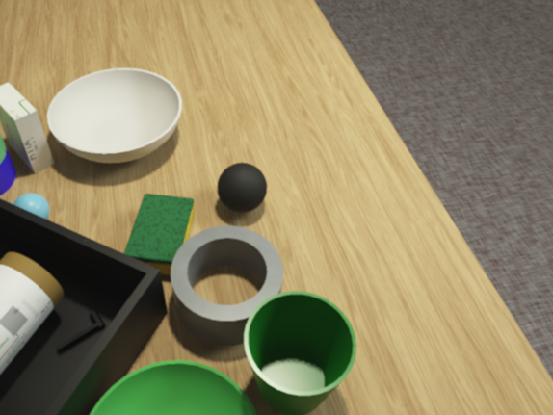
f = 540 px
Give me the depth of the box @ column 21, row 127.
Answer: Around 0.593 m
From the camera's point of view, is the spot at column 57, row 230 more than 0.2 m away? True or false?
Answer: True
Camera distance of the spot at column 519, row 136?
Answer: Around 2.185 m
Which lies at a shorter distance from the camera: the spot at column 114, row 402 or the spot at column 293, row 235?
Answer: The spot at column 114, row 402
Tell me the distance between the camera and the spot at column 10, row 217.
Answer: Around 0.522 m
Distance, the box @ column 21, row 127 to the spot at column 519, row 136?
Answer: Around 2.022 m
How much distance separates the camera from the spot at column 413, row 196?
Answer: Around 0.659 m
